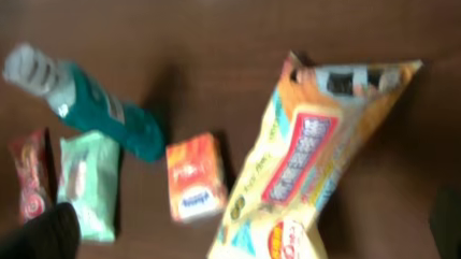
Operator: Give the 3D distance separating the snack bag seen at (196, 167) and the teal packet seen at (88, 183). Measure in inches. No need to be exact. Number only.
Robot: 5
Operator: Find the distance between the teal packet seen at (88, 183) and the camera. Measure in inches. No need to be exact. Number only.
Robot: 14
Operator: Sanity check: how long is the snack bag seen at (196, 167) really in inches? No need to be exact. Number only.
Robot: 3
